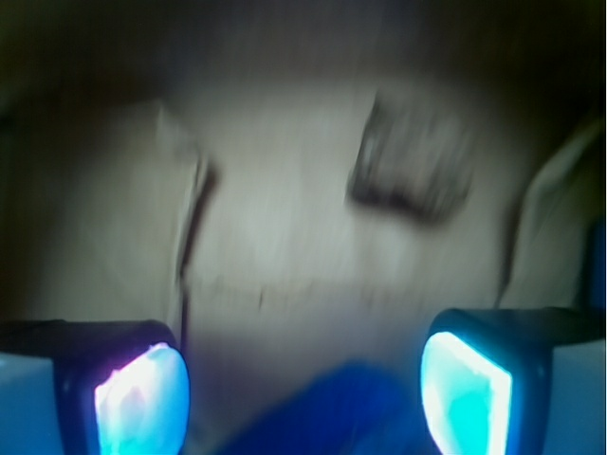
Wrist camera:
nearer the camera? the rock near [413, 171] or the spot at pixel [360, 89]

rock near [413, 171]

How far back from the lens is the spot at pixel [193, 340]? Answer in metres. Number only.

0.104

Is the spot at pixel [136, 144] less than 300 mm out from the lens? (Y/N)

Y

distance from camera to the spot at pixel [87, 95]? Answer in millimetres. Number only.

114

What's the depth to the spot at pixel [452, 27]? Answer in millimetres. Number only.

95

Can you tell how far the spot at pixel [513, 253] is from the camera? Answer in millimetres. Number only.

97

